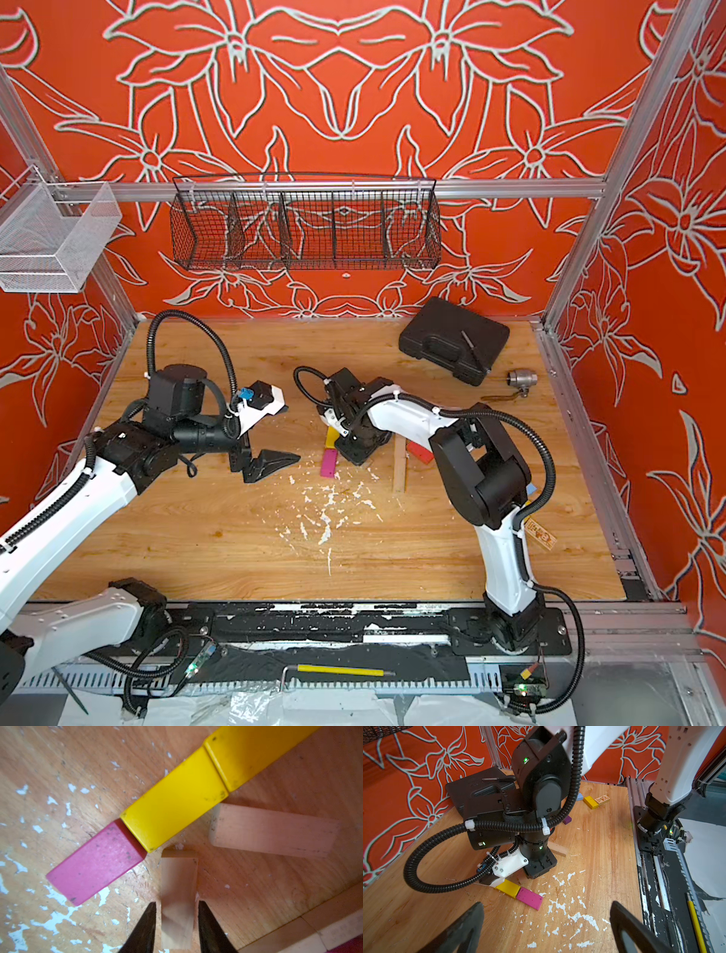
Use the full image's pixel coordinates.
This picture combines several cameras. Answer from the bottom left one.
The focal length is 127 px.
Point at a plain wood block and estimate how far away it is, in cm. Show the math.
Pixel: (178, 893)
Opposite edges: (160, 898), (195, 898)
Span in pixels = 195 - 160 = 35 px
Actual span ≈ 2.4 cm
Distance from the camera = focal length · actual span / span in pixels = 127 · 2.4 / 35 = 8.7 cm
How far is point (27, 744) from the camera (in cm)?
7.6
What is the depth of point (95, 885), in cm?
8.3
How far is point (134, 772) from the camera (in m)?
0.080
